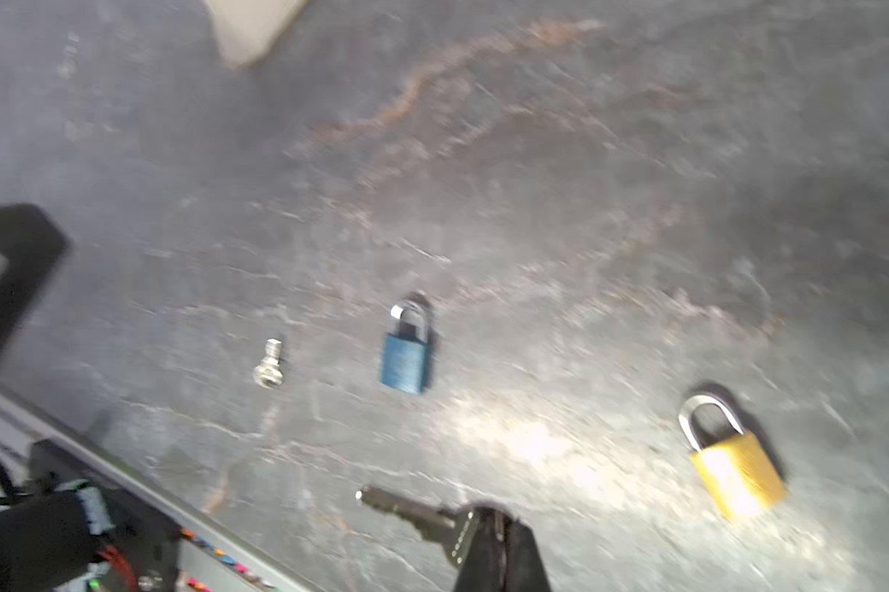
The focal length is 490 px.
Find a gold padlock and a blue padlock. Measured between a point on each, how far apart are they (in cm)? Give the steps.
Gold padlock: pixel (738, 471), depth ≈ 18.1 cm
Blue padlock: pixel (405, 349), depth ≈ 24.8 cm
Difference across the image ≈ 13.8 cm
Depth difference = 24.8 - 18.1 = 6.7 cm
Distance = sqrt(difference across the image^2 + depth difference^2) = sqrt(13.8^2 + 6.7^2) = 15.3 cm
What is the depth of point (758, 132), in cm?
18.6
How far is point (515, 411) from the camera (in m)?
0.232
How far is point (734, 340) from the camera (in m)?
0.191
